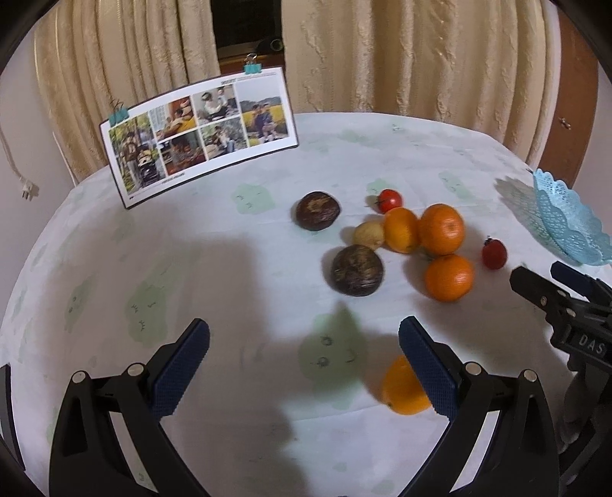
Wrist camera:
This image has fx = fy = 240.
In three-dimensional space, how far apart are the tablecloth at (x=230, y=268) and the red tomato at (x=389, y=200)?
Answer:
16.4 centimetres
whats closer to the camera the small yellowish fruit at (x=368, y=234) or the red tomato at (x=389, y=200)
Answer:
the small yellowish fruit
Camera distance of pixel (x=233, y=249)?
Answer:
20.7 centimetres
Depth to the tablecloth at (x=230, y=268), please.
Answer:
19.3 centimetres
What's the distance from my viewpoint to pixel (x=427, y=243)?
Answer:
16.1 centimetres
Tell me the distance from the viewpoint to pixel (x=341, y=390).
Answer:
12.5 centimetres
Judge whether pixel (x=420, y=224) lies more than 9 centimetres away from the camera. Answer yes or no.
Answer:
yes
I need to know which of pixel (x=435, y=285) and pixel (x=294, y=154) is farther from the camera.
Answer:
pixel (x=294, y=154)
